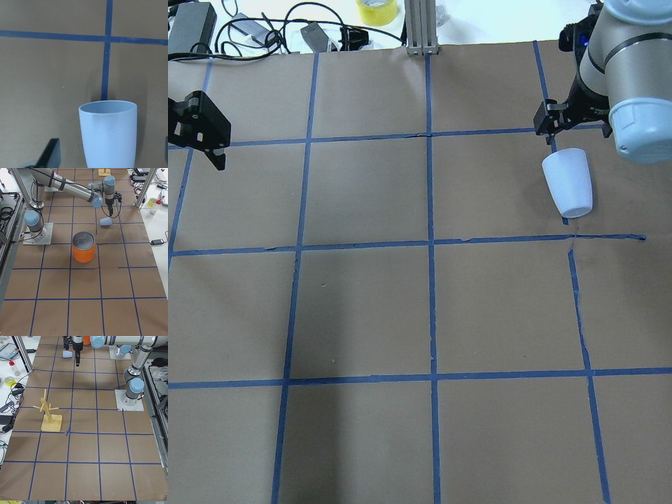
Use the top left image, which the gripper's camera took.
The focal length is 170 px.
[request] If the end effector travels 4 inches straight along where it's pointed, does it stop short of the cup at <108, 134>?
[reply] Nope
